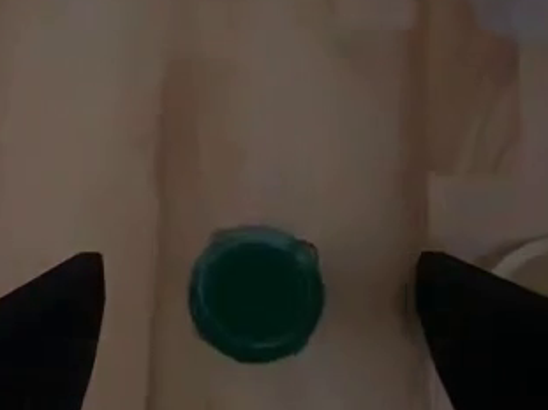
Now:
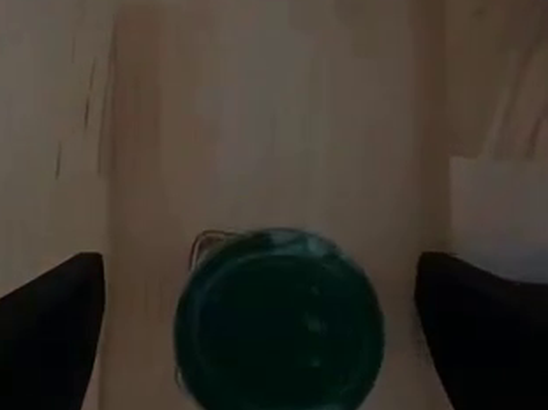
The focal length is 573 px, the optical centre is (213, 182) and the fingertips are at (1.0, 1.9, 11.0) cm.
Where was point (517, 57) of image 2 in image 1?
[488, 91]
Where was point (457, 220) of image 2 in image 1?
[433, 225]
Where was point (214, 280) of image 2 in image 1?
[208, 265]
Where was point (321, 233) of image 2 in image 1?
[309, 233]
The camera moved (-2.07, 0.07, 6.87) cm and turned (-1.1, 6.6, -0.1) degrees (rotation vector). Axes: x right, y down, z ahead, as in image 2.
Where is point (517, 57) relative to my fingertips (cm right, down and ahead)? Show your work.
In image 1: (488, 91)
Lens distortion: small
Corrected for the turn = (488, 91) rotated by (1.1, -6.6, 0.1) degrees = (412, 85)
Disparity in x = 412 - 517 = -105 px
Pixels from centre = 412 - 213 = 199 px
Depth = (focal length × move right - pixels from centre × move ahead) / disparity = (573 × (-2.07) - 199 × 6.87) / (-105) = (-1186.11 - 1367.13) / (-105) = -2553.24 / (-105) = 24.3 cm
Right of the camera ≈ 13.0 cm
Down from the camera ≈ -5.4 cm
From the fingertips = (right, down, depth) - fingertips = (13.0, -5.4, 24.3) - (1.0, 1.9, 11.0) = (12.0, -7.3, 13.3) cm
Would the fingertips close on that exact spot? no
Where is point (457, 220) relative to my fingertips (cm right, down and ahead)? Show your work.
In image 1: (433, 225)
Lens distortion: small
Corrected for the turn = (433, 225) rotated by (1.1, -6.6, 0.1) degrees = (360, 213)
Disparity in x = 360 - 457 = -97 px
Pixels from centre = 360 - 213 = 147 px
Depth = (focal length × move right - pixels from centre × move ahead) / disparity = (573 × (-2.07) - 147 × 6.87) / (-97) = (-1186.11 - 1009.89) / (-97) = -2196 / (-97) = 22.6 cm
Right of the camera = (x - centre x) × depth / focal length = (457 - 213) × 22.6 / 573 = 9.6 cm
Down from the camera = (y - centre y) × depth / focal length = (220 - 182) × 22.6 / 573 = 1.5 cm
From the fingertips = (right, down, depth) - fingertips = (9.6, 1.5, 22.6) - (1.0, 1.9, 11.0) = (8.6, -0.4, 11.6) cm
Would the fingertips close on that exact spot? no
